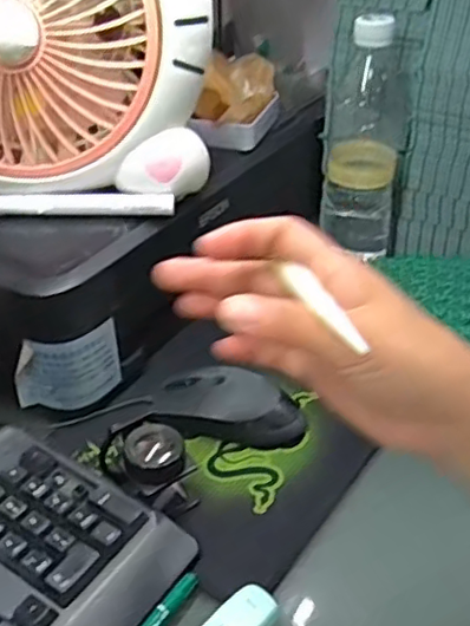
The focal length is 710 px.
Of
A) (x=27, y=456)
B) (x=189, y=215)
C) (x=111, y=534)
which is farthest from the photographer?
(x=189, y=215)

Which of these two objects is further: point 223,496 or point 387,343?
point 223,496

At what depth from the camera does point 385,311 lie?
0.310 meters

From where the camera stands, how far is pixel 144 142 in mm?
538

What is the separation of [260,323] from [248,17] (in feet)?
5.629

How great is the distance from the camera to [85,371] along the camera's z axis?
0.513 meters

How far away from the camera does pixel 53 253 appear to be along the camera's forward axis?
50.7cm

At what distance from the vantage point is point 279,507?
456mm

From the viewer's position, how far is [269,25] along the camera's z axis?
1.862 meters

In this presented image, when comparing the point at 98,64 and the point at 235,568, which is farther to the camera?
the point at 98,64

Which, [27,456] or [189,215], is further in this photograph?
[189,215]

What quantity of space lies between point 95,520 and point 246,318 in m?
0.186

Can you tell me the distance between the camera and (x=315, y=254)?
13.10 inches

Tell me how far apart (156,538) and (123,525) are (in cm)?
2.2

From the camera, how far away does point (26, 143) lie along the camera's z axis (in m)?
0.524

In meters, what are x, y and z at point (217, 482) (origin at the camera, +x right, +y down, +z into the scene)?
(-0.012, 0.116, 0.477)

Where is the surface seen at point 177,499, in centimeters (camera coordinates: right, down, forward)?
(-3.9, 12.5, 46.8)

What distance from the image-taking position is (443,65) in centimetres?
62.4

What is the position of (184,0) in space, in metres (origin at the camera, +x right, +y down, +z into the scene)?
(-0.034, -0.209, 0.494)

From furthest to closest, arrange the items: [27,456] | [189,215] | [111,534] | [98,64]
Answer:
[189,215] > [98,64] > [27,456] > [111,534]

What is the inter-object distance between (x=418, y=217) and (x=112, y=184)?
310 millimetres

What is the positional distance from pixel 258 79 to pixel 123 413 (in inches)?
14.10

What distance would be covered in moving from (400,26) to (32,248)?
38.2 centimetres
